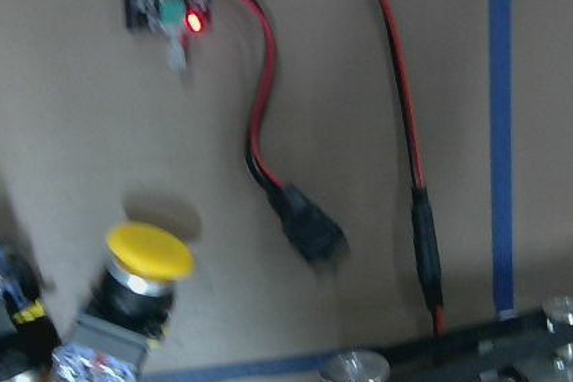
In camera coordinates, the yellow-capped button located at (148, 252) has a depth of 264 mm.
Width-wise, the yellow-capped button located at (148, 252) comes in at 38 mm.
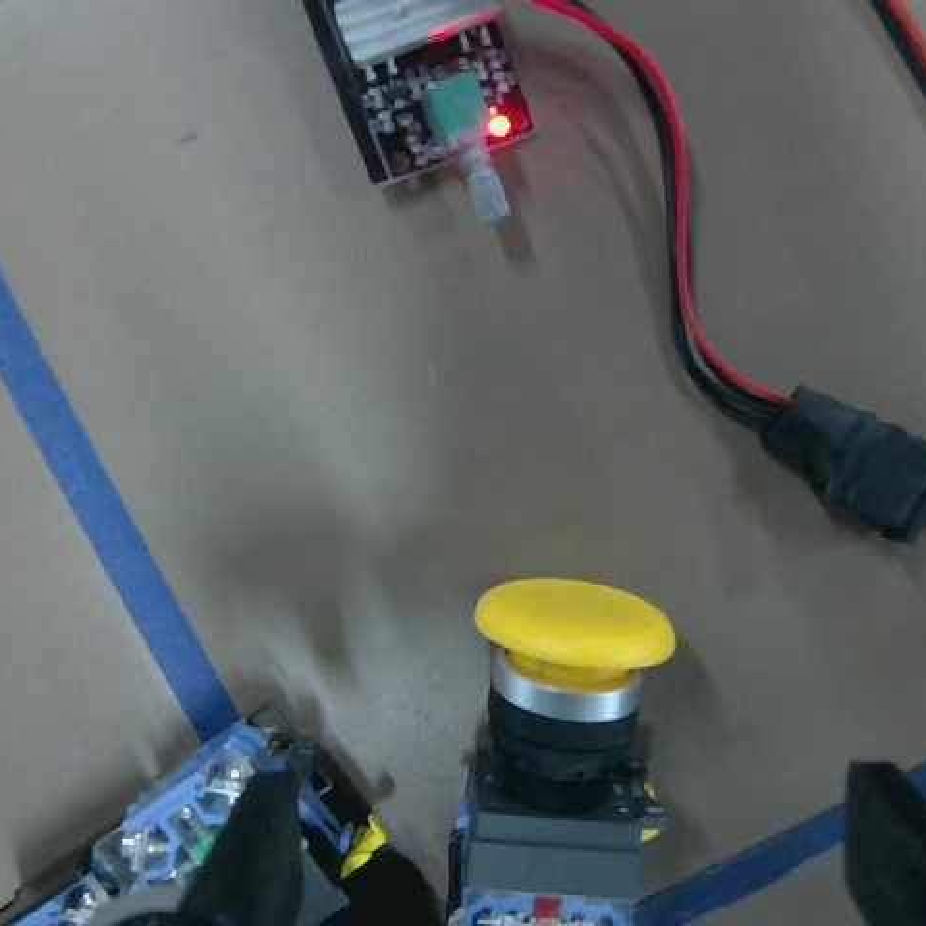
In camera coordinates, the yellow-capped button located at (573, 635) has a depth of 163 mm.
